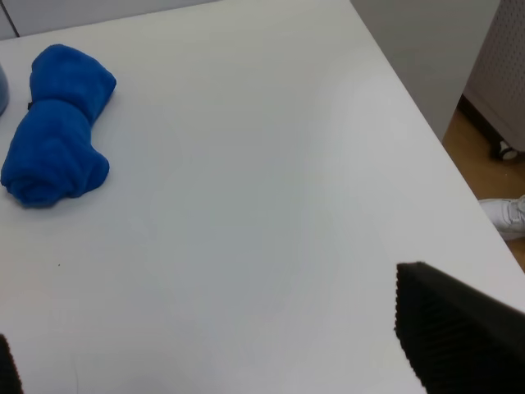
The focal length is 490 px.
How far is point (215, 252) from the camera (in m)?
0.350
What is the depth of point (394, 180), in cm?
38.0
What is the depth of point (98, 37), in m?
0.526
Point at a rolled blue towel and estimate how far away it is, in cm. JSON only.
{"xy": [56, 160], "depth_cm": 36.0}
